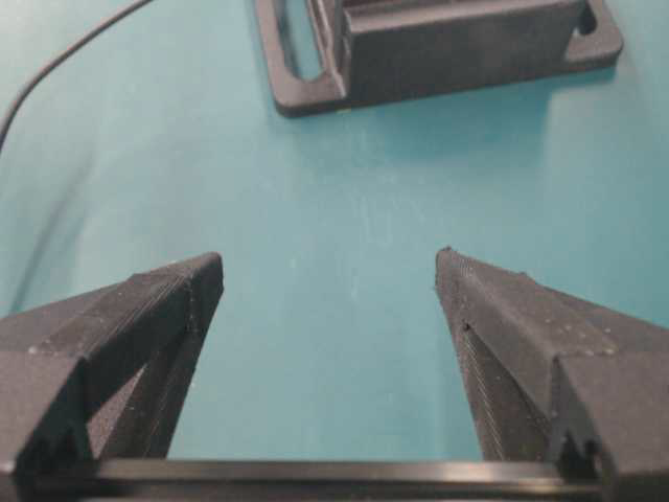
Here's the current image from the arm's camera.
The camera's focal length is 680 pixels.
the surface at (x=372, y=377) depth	28.2 cm
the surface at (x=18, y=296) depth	30.2 cm
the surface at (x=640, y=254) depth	29.9 cm
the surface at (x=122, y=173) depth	32.5 cm
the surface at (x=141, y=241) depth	31.1 cm
